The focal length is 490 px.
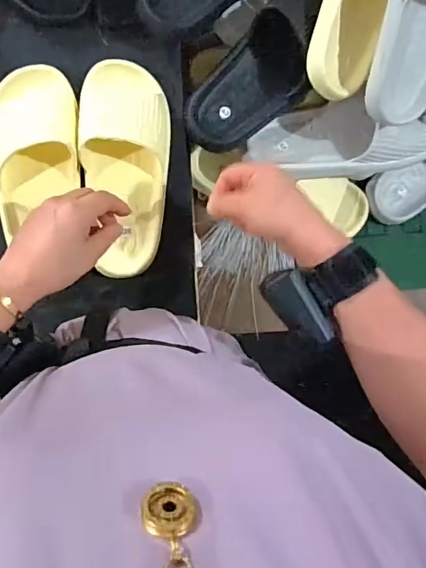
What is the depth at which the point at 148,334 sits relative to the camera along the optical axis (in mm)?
456

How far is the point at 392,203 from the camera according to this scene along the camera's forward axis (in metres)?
0.718

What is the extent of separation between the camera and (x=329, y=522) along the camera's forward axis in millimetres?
221

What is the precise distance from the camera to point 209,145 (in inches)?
22.78

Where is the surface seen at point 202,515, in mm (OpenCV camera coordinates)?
(-5, 97, 221)

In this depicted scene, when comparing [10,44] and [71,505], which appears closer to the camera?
[71,505]

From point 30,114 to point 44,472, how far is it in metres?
0.430

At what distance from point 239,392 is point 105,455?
0.092 meters

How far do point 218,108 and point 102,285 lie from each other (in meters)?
0.253

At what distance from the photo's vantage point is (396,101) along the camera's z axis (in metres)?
0.562

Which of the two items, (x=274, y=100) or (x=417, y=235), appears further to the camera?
(x=417, y=235)

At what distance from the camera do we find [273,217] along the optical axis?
419mm

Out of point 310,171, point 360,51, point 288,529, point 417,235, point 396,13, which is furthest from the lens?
point 417,235

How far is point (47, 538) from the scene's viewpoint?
0.665 feet

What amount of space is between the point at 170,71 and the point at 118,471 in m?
0.475

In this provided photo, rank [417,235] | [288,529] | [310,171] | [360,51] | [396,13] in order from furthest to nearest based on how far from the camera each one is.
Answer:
1. [417,235]
2. [310,171]
3. [360,51]
4. [396,13]
5. [288,529]

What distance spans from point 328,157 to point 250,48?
173mm

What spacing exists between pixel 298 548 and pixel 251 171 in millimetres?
322

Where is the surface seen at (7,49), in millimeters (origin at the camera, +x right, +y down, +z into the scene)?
(-244, -279, 532)

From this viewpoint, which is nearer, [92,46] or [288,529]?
[288,529]

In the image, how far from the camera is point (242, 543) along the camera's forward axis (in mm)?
212

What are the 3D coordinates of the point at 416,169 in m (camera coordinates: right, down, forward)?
(0.295, -0.172, 0.722)

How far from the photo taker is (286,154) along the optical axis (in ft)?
2.051
